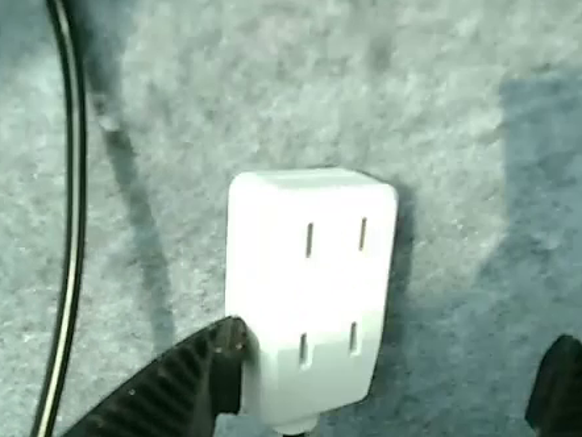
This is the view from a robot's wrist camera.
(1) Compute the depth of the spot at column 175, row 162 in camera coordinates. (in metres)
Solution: Approximately 0.127 m.
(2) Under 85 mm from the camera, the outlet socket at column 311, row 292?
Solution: No.
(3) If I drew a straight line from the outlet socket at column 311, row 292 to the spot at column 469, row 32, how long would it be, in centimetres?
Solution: It's about 5.9 cm.
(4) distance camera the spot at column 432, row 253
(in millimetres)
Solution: Somewhere near 135 mm.
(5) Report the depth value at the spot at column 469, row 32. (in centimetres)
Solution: Close to 11.5 cm.
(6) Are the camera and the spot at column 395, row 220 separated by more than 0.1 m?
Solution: Yes.
